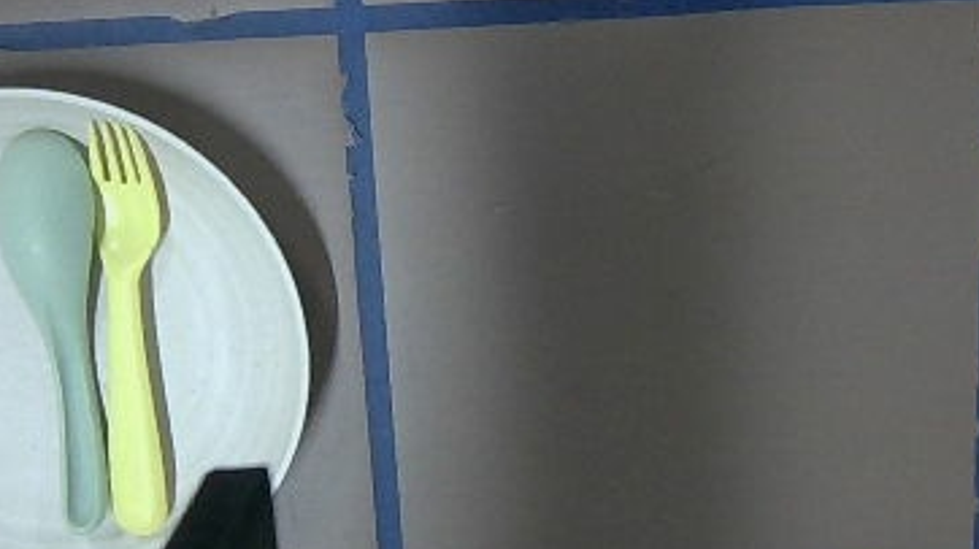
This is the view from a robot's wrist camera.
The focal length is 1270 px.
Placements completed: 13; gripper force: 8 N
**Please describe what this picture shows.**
The picture shows a green spoon and a yellow fork lying side by side on a pale round plate, on a grey surface marked with strips of blue tape, with a black object at the bottom edge.

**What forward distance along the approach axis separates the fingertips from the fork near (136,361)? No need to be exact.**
~30 cm

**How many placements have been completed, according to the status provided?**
According to the status, 13 placements have been completed.

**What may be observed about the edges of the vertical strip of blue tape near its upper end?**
The left edge of the tape is ragged and torn near its upper end.

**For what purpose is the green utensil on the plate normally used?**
It is a spoon, which is normally used for scooping up and eating food.

